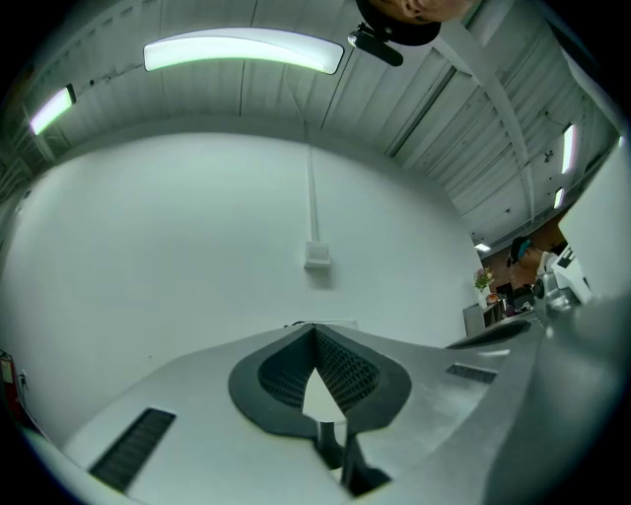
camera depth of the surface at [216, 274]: 0.41m
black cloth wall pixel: not in frame
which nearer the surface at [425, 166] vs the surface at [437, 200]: the surface at [437, 200]
